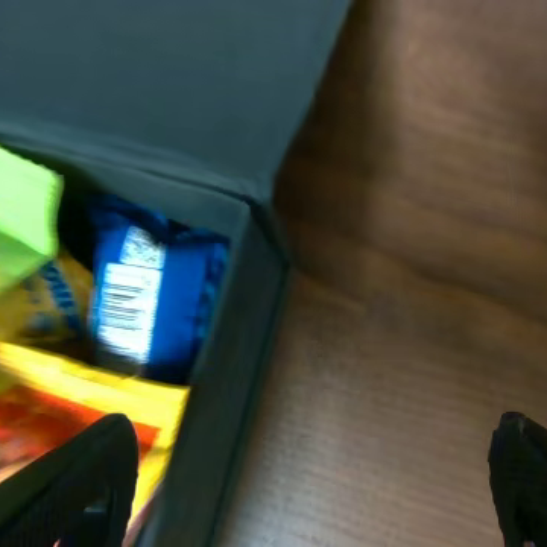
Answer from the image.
The blue packet at (137, 297) is how far from the camera, in m? Number only.
0.140
The gripper should point straight at the blue packet at (137, 297). How far must it move in each in-plane direction, in m?
0.049 to the left, 0.006 up
